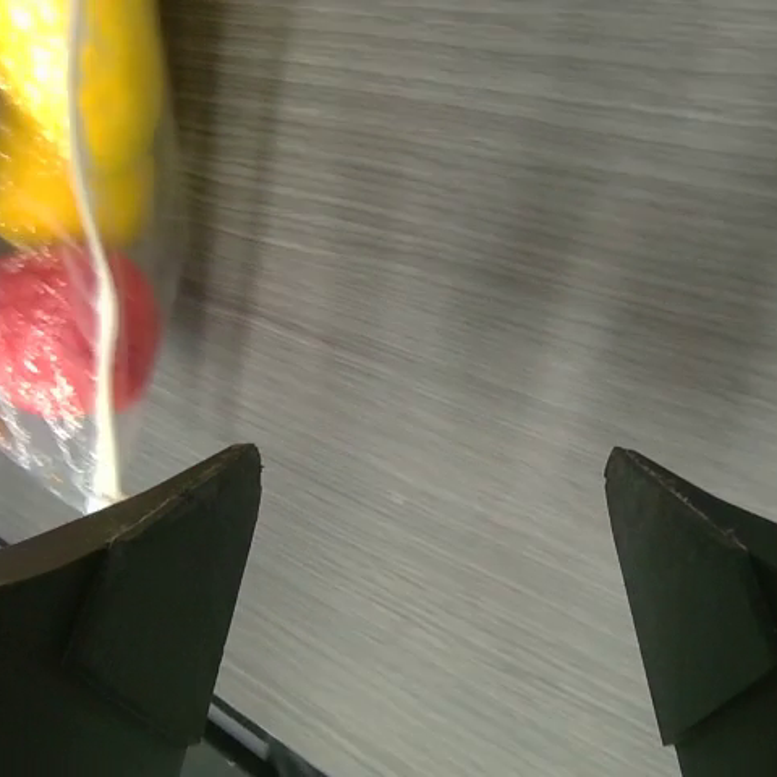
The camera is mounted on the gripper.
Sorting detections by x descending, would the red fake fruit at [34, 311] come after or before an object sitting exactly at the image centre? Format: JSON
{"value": "after"}
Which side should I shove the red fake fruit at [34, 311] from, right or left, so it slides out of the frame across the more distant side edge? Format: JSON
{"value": "left"}
